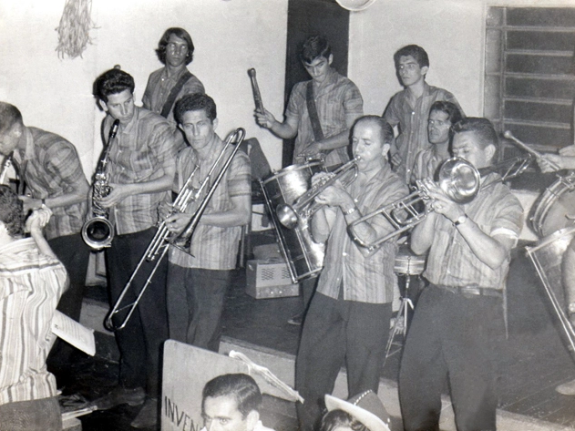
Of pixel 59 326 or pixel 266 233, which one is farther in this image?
pixel 266 233

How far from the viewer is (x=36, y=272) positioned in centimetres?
294

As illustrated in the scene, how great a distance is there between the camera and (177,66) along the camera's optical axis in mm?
5723

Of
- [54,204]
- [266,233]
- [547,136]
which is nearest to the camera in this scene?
[54,204]

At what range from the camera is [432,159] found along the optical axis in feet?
16.1

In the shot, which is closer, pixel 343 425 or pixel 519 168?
pixel 343 425

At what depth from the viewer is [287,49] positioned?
800cm

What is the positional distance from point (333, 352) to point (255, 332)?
161cm

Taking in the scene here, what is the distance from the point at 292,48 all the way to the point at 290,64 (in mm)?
174

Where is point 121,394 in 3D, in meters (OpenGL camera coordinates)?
(-1.09, -1.18, -4.69)

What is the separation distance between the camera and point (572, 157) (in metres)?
3.79

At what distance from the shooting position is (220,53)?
24.3 ft

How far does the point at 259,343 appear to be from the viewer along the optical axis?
16.1ft

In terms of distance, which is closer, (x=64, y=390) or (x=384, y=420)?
(x=384, y=420)

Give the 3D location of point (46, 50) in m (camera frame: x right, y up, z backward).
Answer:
(-2.06, 1.41, -6.07)

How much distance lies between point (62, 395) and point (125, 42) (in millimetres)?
3235

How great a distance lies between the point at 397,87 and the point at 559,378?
4.23m

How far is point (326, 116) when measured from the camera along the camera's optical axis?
5214 millimetres

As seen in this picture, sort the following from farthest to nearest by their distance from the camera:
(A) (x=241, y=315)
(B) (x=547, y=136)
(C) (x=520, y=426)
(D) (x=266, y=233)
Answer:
1. (D) (x=266, y=233)
2. (B) (x=547, y=136)
3. (A) (x=241, y=315)
4. (C) (x=520, y=426)

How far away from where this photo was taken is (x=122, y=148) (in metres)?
4.51

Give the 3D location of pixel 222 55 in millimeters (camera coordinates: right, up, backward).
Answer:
(-676, 1676, -7444)

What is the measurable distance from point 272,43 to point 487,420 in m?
5.54

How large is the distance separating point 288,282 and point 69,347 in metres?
1.91
